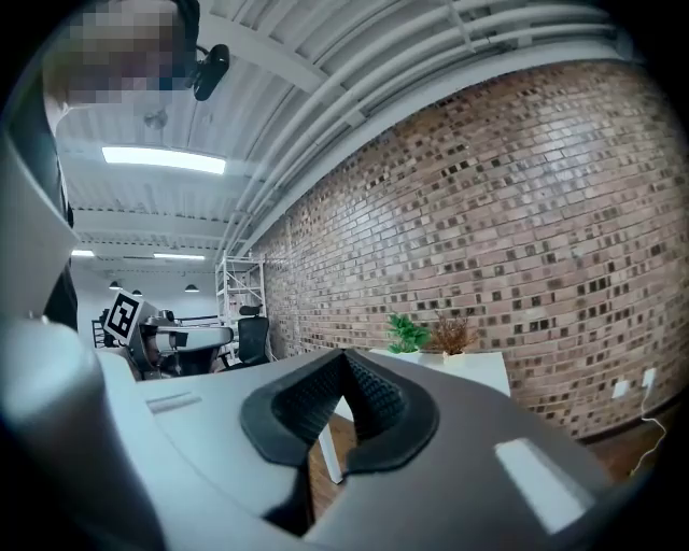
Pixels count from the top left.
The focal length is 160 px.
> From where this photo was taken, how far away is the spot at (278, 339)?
213 centimetres
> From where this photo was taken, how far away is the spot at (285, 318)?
196 centimetres
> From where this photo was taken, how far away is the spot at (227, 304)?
191 centimetres
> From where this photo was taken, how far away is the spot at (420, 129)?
85 centimetres
